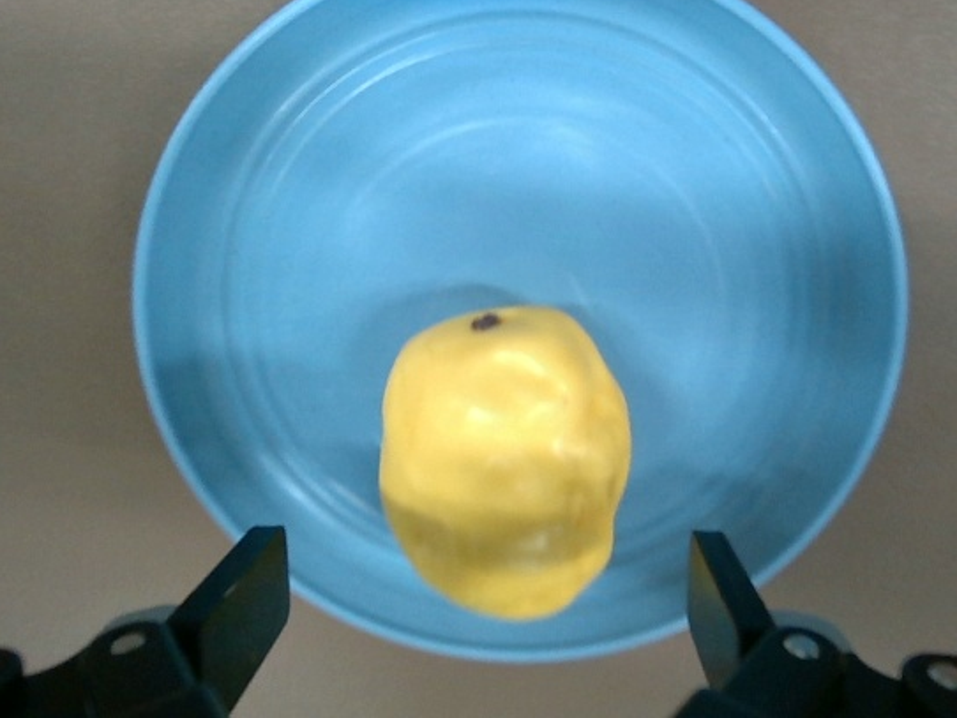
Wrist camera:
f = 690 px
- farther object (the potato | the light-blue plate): The light-blue plate.
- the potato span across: 0.062 m.
